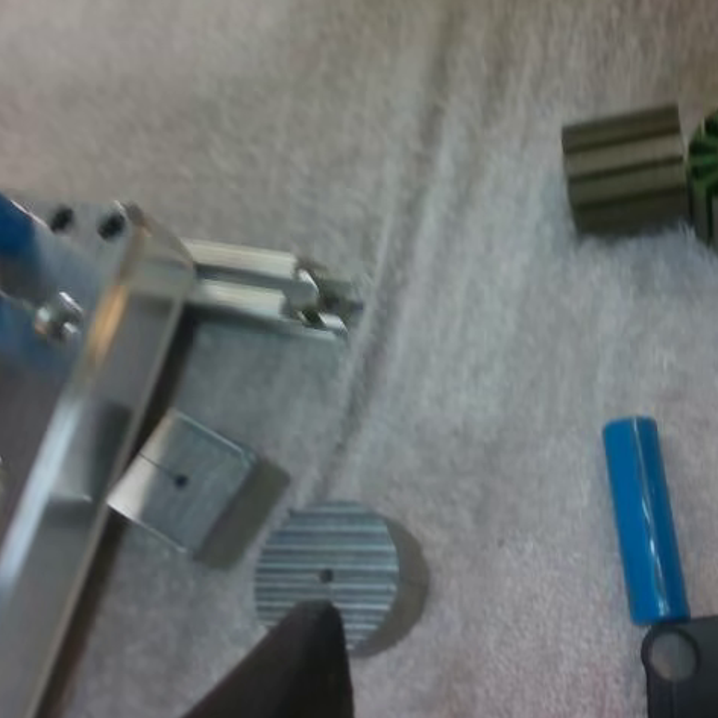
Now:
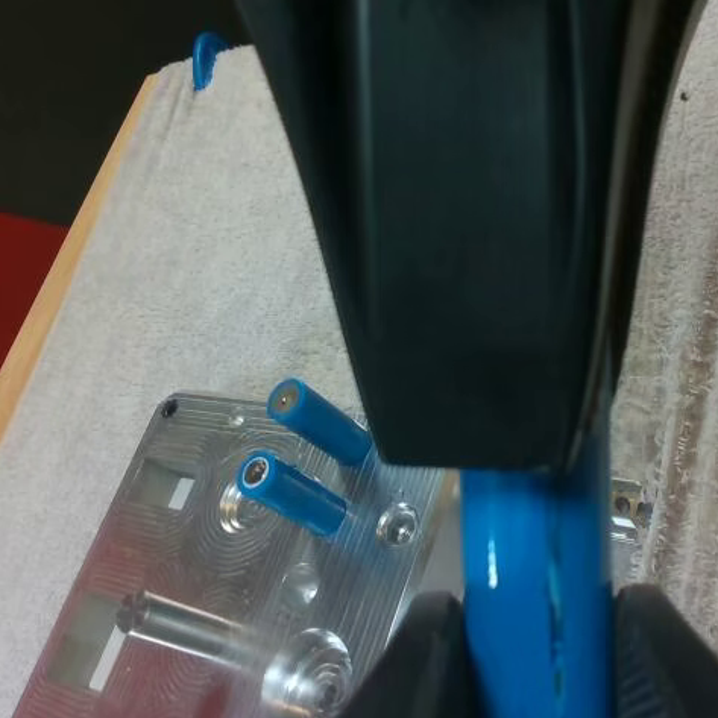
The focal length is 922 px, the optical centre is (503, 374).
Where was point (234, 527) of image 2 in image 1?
out of view
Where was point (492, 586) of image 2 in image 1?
moved
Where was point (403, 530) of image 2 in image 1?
[67, 325]
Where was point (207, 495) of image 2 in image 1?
out of view
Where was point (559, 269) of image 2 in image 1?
moved
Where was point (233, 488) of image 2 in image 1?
out of view
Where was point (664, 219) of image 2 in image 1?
out of view
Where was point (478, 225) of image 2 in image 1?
out of view
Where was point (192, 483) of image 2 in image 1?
out of view
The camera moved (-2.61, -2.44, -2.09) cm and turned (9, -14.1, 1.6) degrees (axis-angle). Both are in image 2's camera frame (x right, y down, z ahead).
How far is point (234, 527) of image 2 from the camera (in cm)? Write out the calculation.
Match in image 1: out of view, so can't triangulate
Estimated depth ≈ 40.1 cm
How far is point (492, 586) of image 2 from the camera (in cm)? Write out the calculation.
Match in image 1: it moved, so can't triangulate
Estimated depth ≈ 9.2 cm
